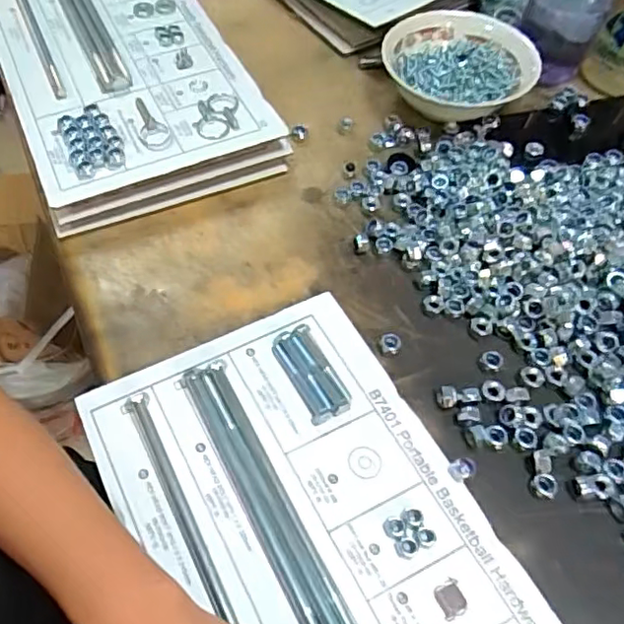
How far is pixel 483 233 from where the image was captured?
52.5 cm

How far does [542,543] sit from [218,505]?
0.704ft

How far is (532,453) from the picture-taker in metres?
0.440

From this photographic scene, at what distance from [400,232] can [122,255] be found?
245 millimetres

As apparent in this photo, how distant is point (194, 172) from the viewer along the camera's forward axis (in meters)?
0.536

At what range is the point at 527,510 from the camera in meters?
0.426

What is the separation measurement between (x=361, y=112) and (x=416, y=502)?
1.344 feet

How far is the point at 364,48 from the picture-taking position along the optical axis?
27.24 inches

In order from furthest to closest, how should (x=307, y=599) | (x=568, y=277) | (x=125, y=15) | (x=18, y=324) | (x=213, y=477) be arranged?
(x=18, y=324)
(x=125, y=15)
(x=568, y=277)
(x=213, y=477)
(x=307, y=599)

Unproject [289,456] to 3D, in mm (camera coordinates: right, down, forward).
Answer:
(-18, 103, 424)

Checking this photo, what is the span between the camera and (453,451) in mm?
442

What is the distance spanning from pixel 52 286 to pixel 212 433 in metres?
0.651

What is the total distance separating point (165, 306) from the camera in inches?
19.21

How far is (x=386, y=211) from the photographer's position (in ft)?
1.851

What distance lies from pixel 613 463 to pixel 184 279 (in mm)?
345

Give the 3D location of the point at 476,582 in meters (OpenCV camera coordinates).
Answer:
(0.101, 0.171, 0.394)

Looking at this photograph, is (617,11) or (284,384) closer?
(284,384)

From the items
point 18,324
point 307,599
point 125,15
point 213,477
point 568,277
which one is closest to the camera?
point 307,599

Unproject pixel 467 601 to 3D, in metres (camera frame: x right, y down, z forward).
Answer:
(0.094, 0.181, 0.387)

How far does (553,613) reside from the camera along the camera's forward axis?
39.1 centimetres

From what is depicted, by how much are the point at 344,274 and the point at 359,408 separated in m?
0.127

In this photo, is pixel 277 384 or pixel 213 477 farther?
pixel 277 384

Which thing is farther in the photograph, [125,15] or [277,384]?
[125,15]
